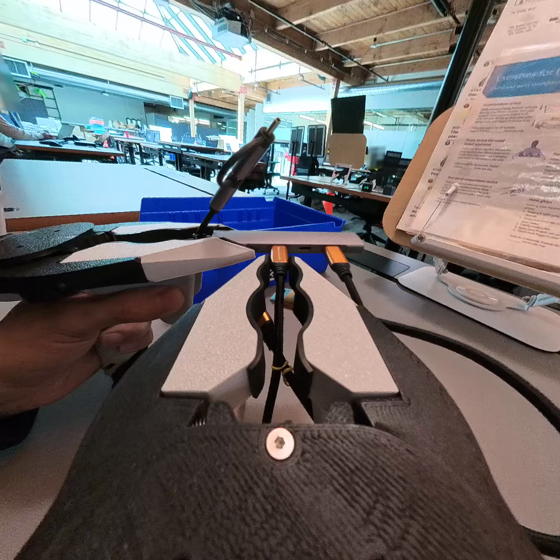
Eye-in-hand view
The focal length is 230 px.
[request] I'd like the distance from the camera to the spot at (536, 371). No need to be exact.
[reply] I'd say 0.28 m.
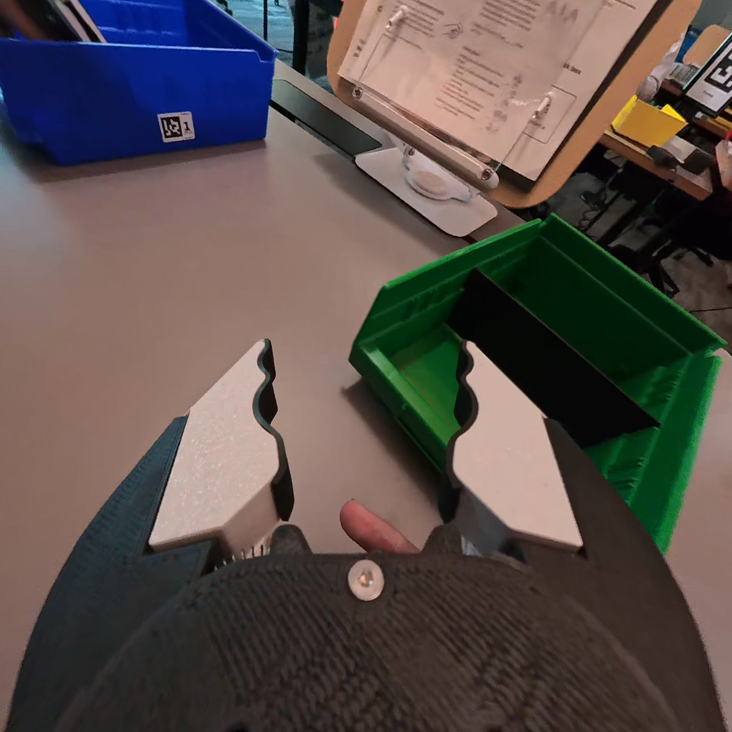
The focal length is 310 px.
[request] I'd like the distance from the camera to the spot at (363, 41). No need to be exact.
[reply] I'd say 0.37 m.
